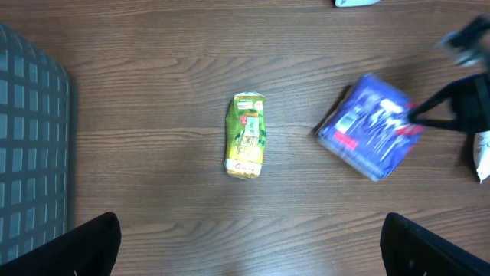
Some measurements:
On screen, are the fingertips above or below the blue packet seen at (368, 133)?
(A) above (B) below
B
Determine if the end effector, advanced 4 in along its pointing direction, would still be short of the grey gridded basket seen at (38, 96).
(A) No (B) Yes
B
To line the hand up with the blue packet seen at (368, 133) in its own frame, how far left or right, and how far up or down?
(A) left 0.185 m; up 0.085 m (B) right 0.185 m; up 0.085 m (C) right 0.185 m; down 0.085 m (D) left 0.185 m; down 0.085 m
C
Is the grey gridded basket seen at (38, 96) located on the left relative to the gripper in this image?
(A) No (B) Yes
B
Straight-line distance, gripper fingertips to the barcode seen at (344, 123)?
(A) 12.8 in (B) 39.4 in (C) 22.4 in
A
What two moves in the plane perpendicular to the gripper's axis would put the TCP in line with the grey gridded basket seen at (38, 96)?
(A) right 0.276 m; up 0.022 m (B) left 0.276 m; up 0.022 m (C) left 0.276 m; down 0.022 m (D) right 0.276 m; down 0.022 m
C
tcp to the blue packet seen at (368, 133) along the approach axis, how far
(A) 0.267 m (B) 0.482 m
A
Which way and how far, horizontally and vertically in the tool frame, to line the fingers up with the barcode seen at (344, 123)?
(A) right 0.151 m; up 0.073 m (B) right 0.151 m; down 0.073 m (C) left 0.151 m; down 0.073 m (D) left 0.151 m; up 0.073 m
B
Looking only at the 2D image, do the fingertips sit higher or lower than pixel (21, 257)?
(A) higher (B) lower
A
